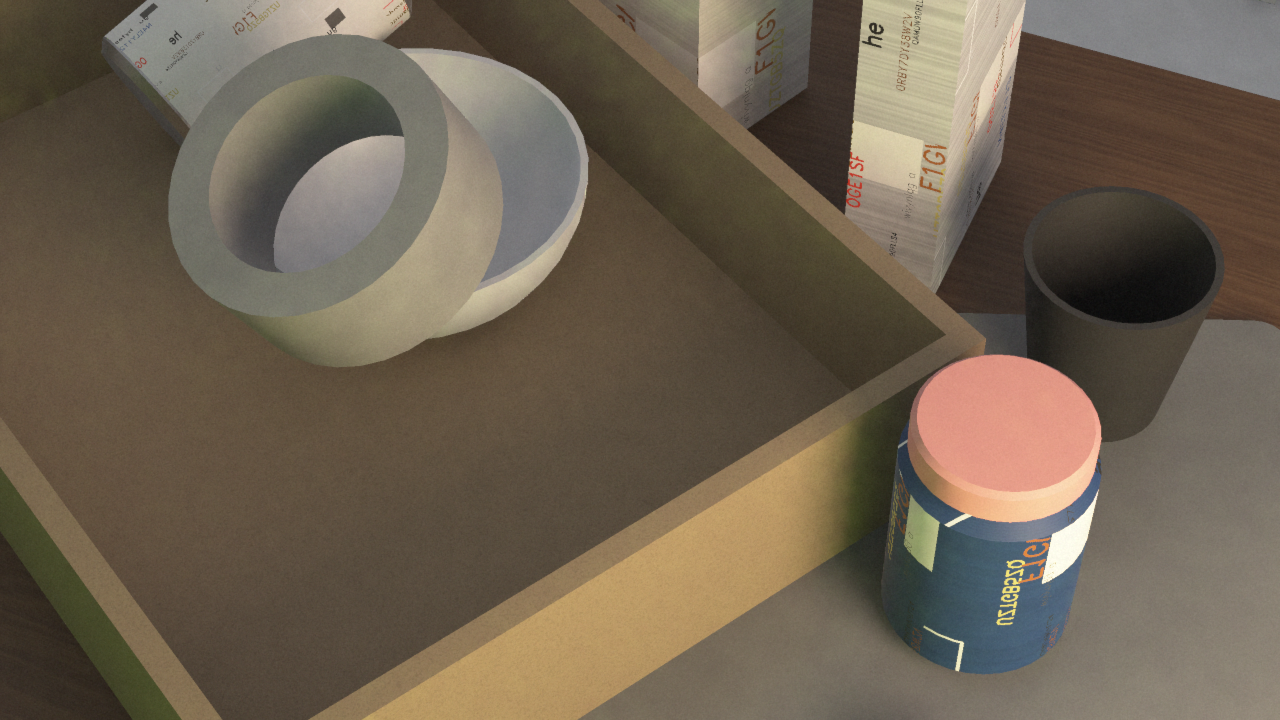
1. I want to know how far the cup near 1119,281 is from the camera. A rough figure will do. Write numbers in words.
eighty-six centimetres
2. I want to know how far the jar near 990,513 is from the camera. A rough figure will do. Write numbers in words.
seventy-one centimetres
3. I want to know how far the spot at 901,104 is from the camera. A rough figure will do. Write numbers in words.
eighty-three centimetres
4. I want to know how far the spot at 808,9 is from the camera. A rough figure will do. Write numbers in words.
ninety-five centimetres
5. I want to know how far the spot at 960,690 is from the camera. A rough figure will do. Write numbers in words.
seventy-eight centimetres
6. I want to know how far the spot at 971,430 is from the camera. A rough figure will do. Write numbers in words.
seventy-two centimetres
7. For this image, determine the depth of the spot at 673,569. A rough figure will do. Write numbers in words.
seventy-five centimetres
